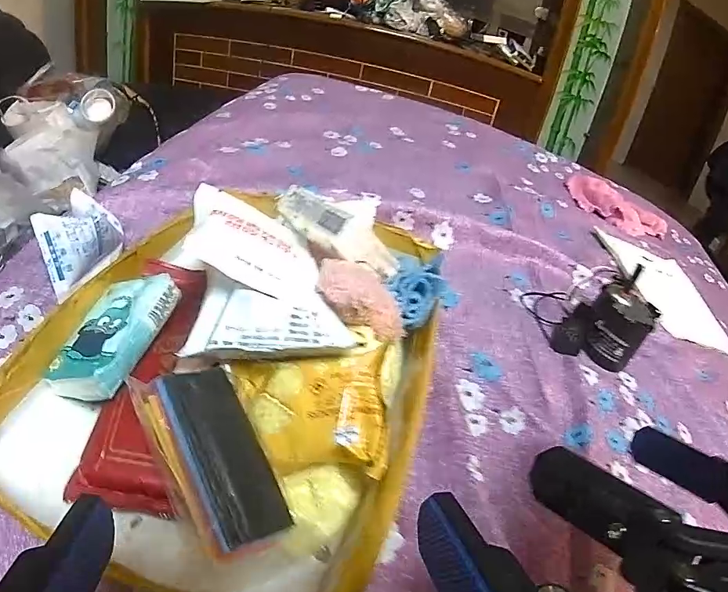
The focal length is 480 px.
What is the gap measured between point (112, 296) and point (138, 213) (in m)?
0.134

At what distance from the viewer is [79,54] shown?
1.327 meters

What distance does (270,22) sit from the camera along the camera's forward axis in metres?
1.195

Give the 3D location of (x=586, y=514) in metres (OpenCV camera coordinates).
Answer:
(0.067, 0.058, 0.119)

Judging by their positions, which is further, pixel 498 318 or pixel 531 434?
pixel 498 318

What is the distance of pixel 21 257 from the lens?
29.8 cm

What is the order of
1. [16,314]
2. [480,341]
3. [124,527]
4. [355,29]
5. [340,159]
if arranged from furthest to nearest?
[355,29] > [340,159] > [480,341] > [16,314] > [124,527]

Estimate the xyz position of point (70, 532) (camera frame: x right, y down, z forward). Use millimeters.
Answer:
(-58, 47, 75)

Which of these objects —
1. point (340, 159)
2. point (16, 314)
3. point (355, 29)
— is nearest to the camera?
point (16, 314)

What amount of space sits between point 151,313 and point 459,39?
1.315 m

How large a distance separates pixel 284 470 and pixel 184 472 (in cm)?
5.1

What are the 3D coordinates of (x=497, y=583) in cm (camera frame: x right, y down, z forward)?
(2.7, 5.1, 7.5)

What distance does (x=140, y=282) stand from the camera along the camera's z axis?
0.802ft

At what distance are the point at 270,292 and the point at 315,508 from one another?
0.341 ft

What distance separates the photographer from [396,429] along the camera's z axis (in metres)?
0.220

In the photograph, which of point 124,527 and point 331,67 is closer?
point 124,527

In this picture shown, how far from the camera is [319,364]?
21.2cm

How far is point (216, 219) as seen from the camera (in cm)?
24.2

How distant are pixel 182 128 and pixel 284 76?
51.0 centimetres

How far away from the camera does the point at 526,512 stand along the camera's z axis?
0.247m

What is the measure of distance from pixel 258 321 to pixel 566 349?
26.3cm

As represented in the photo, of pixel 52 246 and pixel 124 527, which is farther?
pixel 52 246

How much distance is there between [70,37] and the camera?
4.547 feet
